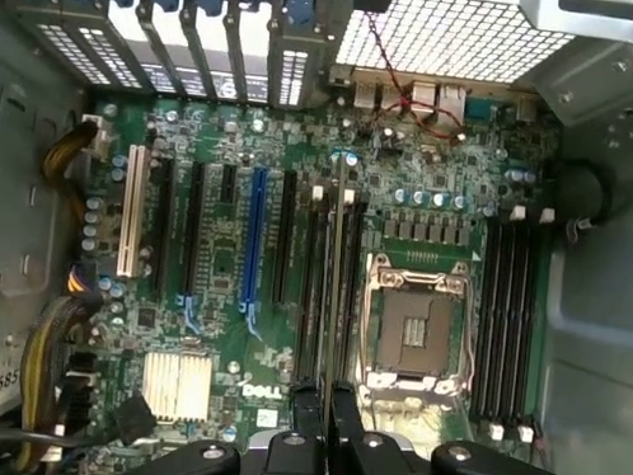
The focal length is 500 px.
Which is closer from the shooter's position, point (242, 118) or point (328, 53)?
point (328, 53)

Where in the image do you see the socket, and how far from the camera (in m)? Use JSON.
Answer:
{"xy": [412, 323], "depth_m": 0.351}

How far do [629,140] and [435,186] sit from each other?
11.5cm

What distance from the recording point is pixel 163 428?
0.329m

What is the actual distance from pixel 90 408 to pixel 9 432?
0.282 feet

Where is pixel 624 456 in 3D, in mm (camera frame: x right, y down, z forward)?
(165, 118, 272)

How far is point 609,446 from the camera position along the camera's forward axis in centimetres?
28.5

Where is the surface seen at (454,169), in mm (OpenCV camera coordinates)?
(96, -47, 361)

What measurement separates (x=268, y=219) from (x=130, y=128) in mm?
113

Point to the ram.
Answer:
[328,332]

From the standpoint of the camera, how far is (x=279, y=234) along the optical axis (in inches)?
13.28

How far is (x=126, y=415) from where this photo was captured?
0.275 m

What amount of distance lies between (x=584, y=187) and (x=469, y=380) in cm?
14.9

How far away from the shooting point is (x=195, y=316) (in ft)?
1.105

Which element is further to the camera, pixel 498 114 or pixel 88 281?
pixel 498 114

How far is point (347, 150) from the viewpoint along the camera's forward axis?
35.4 cm

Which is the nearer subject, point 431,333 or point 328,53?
point 328,53

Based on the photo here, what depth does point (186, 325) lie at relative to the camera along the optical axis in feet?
1.101

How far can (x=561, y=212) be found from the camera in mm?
360
